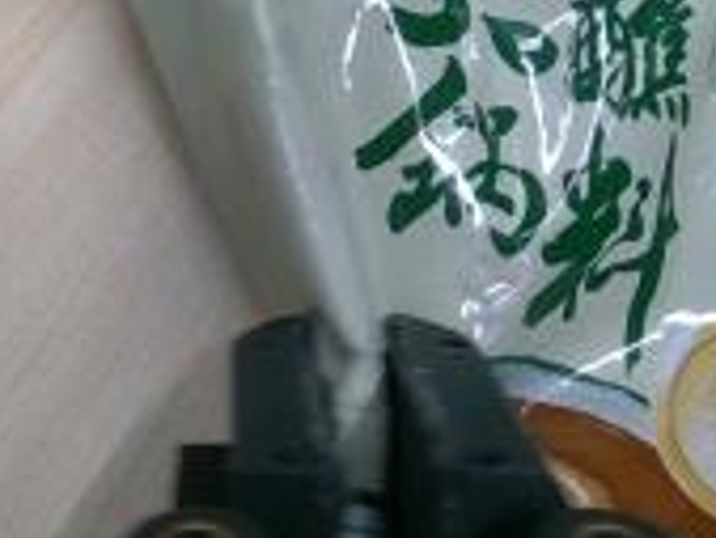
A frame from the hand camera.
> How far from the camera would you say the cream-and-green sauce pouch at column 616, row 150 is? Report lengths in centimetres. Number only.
10.9
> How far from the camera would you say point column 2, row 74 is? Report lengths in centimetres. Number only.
13.0
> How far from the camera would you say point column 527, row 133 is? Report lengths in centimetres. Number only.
10.9
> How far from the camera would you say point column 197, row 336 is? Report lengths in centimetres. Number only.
11.8
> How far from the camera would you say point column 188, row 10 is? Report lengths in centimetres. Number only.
11.5
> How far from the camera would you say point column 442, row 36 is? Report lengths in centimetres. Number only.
11.2
